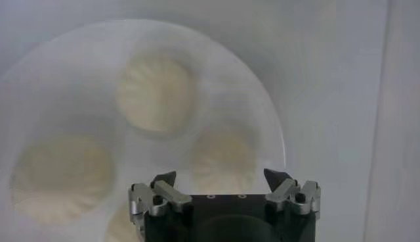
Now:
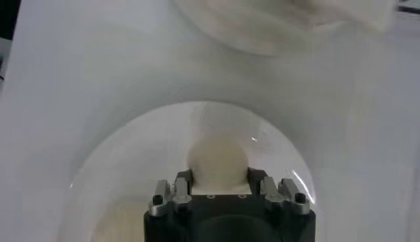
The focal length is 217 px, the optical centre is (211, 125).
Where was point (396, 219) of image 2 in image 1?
[361, 163]
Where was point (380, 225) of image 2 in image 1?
[347, 170]
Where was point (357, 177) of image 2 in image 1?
[323, 119]
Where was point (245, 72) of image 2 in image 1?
out of view
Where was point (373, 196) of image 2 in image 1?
[339, 140]
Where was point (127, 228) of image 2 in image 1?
[62, 172]
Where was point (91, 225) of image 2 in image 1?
[11, 168]
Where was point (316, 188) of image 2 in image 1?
[283, 130]
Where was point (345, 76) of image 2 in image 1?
[307, 14]
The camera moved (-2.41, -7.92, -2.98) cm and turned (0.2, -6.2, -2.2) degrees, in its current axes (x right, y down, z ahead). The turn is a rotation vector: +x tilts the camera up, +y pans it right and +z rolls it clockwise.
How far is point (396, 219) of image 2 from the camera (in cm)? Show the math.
In image 1: (361, 163)
Lens distortion: small
Without the rotation = (361, 163) rotated by (-0.2, 6.2, 2.2) degrees = (397, 174)
Parallax in y = 174 - 219 = -45 px
Pixels from centre = 174 - 125 = 49 px
Depth = (focal length * move down - pixels from centre * move ahead) / parallax = (217 * (-7.92) - 49 * (-2.98)) / (-45) = (-1718.64 - (-146.02)) / (-45) = -1572.62 / (-45) = 34.9 cm
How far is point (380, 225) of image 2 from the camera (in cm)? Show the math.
In image 1: (347, 170)
Lens distortion: small
Without the rotation = (347, 170) rotated by (-0.2, 6.2, 2.2) degrees = (380, 180)
Parallax in y = 180 - 225 = -45 px
Pixels from centre = 180 - 125 = 55 px
Depth = (focal length * move down - pixels from centre * move ahead) / parallax = (217 * (-7.92) - 55 * (-2.98)) / (-45) = (-1718.64 - (-163.9)) / (-45) = -1554.74 / (-45) = 34.5 cm
